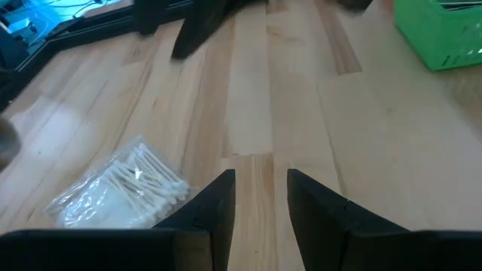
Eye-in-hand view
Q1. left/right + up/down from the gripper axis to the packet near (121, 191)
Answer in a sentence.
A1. Move the gripper 10.4 centimetres to the left and 4.8 centimetres down.

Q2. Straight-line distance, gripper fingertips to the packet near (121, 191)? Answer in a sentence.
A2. It measures 13.2 centimetres.

